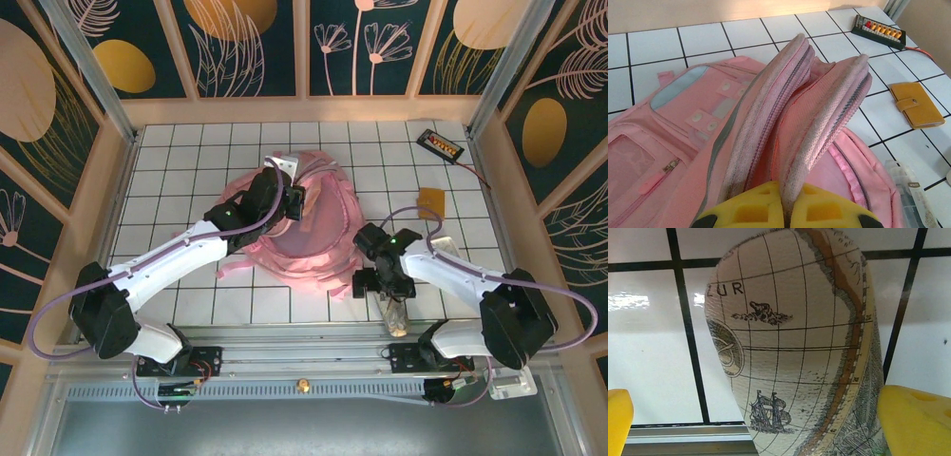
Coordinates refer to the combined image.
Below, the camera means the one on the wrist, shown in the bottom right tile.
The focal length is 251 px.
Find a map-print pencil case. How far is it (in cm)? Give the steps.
Position in the image: (799, 345)
Edges: (719, 356), (879, 335)
Size in pixels = √((879 − 719)² + (356 − 335)²) = 161 px
True size ≈ 5.8 cm
Depth = focal length × true size ÷ size in pixels = 251 × 5.8 ÷ 161 = 9.0 cm
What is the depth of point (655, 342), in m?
0.121
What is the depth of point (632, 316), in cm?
11.5
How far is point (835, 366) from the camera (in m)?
0.086
